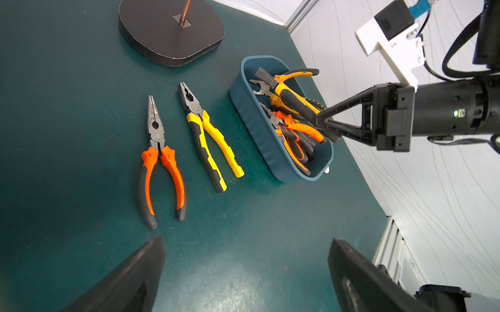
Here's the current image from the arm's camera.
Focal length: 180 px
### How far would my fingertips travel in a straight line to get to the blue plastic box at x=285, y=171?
22.3 cm

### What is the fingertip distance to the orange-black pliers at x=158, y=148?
18.4 cm

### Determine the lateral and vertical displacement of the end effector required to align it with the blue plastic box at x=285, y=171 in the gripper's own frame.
6.7 cm to the right; 8.1 cm down

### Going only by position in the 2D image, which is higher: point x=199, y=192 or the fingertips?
point x=199, y=192

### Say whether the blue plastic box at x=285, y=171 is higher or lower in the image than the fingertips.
higher

